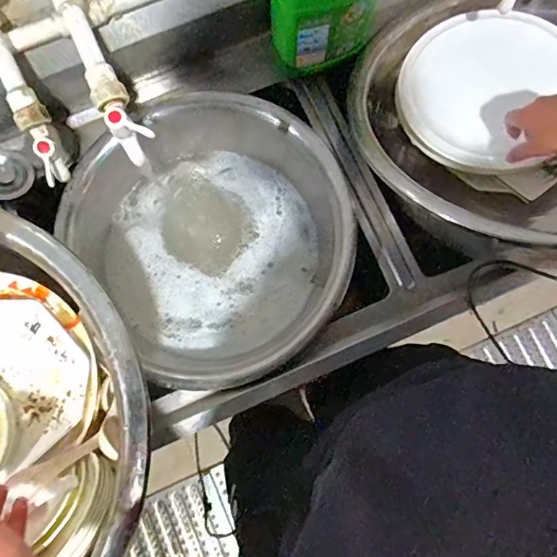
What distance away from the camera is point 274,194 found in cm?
87.2

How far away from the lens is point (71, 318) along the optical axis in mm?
618

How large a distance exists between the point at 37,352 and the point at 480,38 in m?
0.868

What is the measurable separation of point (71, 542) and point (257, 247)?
20.19 inches

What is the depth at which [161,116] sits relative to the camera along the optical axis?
0.801 meters

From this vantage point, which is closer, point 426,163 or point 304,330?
point 304,330

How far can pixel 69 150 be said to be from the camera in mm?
777

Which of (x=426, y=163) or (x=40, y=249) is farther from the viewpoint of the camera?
(x=426, y=163)

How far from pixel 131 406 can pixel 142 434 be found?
0.108 feet

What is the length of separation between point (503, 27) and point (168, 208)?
0.651 m

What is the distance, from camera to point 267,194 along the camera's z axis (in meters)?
0.873

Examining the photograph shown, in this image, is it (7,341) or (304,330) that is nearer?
(7,341)

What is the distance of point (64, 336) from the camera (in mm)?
601

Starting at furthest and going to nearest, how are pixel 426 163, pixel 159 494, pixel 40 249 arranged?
pixel 159 494
pixel 426 163
pixel 40 249

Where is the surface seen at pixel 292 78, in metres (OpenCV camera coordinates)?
(0.024, -0.336, 0.808)

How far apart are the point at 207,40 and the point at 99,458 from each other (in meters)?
0.639

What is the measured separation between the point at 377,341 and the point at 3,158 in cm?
65.8

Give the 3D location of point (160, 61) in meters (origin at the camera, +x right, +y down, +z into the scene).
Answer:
(-0.193, -0.357, 0.790)

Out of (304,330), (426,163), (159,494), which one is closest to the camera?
(304,330)

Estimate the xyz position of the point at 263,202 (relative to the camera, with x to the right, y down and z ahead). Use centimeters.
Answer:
(-2.7, -13.7, 87.0)

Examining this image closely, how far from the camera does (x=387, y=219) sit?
0.781m

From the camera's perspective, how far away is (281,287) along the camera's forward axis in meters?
0.835

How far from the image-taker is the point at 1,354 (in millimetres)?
602
